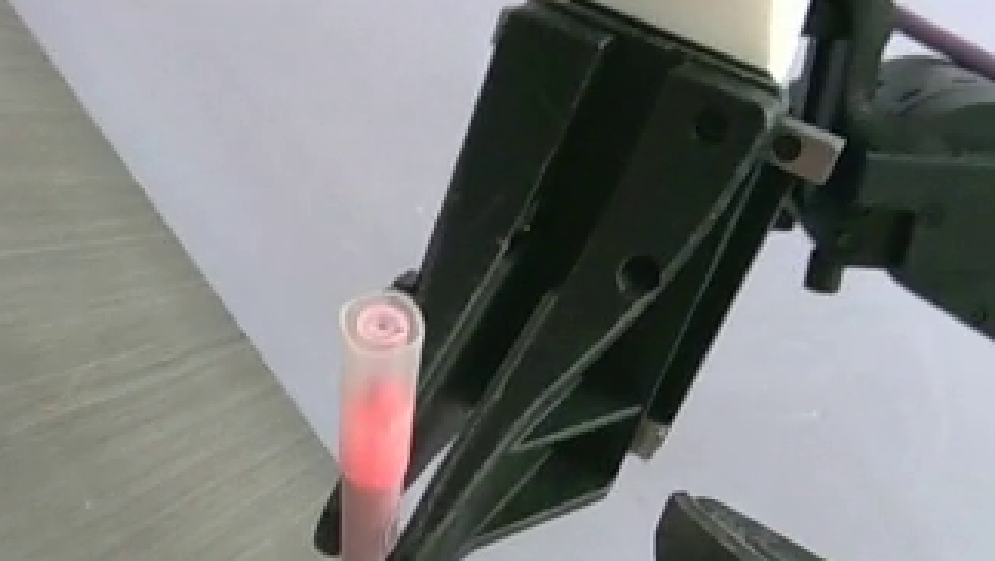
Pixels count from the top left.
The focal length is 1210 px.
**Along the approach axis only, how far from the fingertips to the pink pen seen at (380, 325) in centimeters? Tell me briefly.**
Approximately 4.2 centimeters.

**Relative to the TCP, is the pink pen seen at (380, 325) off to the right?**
Yep.

